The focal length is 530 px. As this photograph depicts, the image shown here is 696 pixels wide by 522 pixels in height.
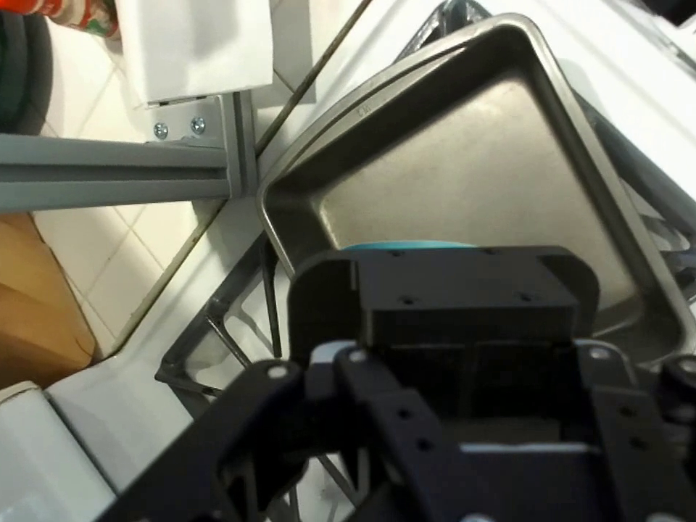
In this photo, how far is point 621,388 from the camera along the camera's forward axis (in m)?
0.104

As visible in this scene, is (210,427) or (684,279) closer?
(210,427)

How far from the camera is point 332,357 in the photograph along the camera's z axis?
134 mm

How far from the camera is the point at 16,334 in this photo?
20.15 inches

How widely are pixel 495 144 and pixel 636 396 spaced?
0.284 metres

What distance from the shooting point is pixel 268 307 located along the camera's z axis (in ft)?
1.609

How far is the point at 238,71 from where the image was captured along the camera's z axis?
16.13 inches

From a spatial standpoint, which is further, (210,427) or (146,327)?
(146,327)

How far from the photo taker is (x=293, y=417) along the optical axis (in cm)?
11.5

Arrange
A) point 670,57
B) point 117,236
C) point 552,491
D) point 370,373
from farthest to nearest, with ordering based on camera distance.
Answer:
point 117,236, point 670,57, point 370,373, point 552,491

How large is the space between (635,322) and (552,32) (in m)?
0.198

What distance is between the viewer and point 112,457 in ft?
1.688

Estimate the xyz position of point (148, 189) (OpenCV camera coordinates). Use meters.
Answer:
(-0.135, -0.048, 0.360)

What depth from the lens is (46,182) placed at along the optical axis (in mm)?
295

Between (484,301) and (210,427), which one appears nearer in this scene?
(210,427)

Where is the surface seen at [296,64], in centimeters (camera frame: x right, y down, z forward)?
(-4.3, -16.2, 44.0)

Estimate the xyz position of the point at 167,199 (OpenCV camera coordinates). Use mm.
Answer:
(-128, -43, 376)

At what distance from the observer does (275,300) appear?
49.0 cm

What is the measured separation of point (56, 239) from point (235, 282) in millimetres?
236

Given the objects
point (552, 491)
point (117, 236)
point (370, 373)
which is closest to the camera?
point (552, 491)

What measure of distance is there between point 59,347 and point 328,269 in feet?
1.612

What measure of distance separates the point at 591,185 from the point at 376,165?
0.494 ft

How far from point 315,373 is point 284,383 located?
0.59 inches
